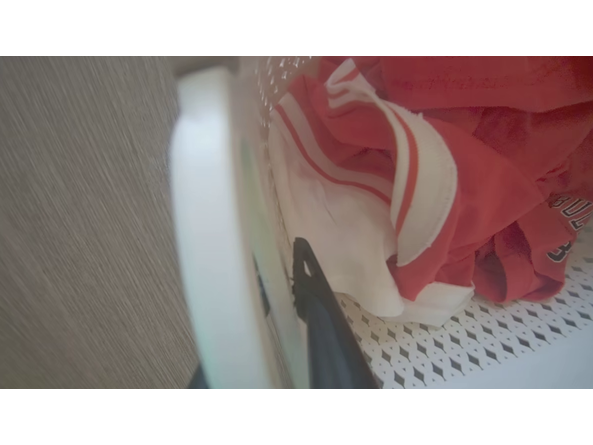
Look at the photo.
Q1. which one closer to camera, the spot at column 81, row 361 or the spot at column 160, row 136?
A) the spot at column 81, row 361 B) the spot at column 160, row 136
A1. B

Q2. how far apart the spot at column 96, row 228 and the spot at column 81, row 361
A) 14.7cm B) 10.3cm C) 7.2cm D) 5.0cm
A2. A

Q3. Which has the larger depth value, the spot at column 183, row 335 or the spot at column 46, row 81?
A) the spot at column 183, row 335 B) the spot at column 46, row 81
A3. A

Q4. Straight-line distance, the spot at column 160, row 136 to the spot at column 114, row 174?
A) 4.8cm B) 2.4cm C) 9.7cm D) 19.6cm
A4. A

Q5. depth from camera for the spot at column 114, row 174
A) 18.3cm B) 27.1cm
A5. A

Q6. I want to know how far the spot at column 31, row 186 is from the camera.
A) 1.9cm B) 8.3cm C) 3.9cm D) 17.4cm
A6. D

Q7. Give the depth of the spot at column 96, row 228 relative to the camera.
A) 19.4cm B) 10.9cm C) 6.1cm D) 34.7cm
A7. A

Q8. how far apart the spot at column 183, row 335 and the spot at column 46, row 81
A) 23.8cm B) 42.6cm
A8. A

